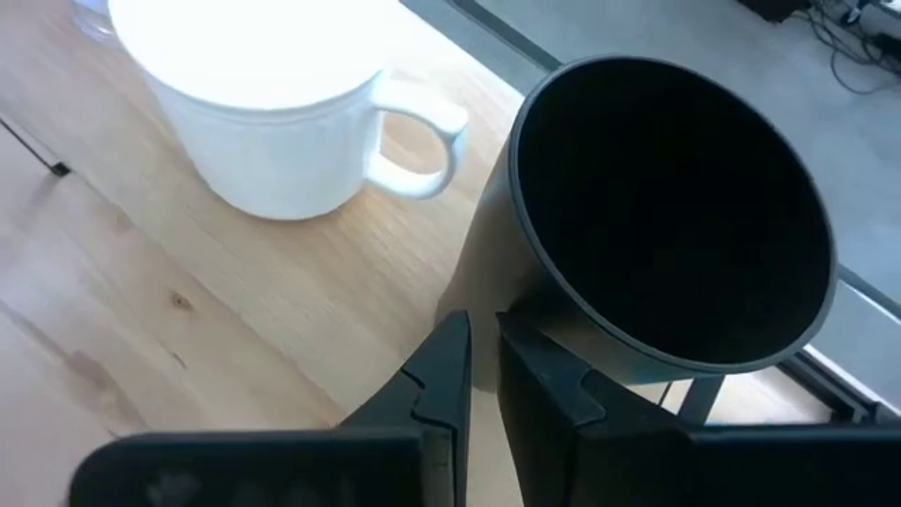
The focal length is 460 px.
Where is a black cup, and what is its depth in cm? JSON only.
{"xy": [649, 245], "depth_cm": 15.1}
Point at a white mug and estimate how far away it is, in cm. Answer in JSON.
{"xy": [273, 110], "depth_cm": 13.3}
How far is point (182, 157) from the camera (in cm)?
21.6
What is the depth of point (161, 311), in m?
0.325
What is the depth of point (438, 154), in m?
0.244
